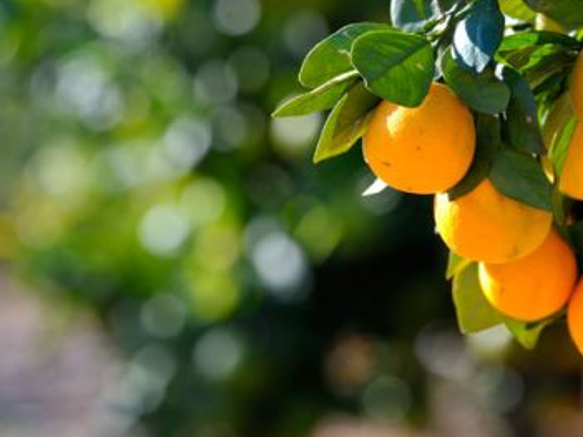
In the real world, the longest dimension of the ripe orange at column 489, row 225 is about 7 cm.
